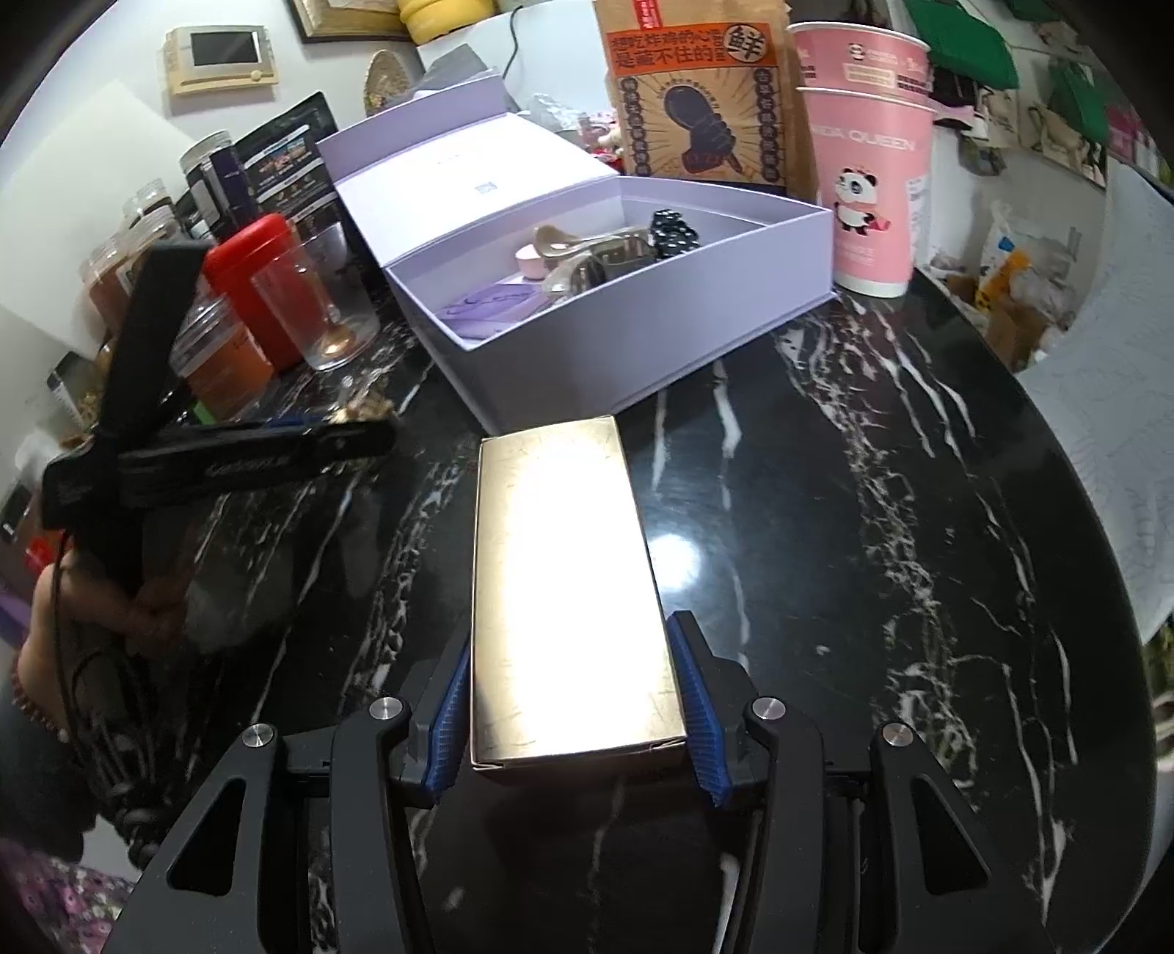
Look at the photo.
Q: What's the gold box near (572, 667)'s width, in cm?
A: It's about 4.4cm across.
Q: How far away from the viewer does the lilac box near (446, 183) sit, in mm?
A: 326mm, roughly.
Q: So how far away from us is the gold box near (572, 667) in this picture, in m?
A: 0.092m or so.
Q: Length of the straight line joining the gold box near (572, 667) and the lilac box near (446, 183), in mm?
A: About 418mm apart.
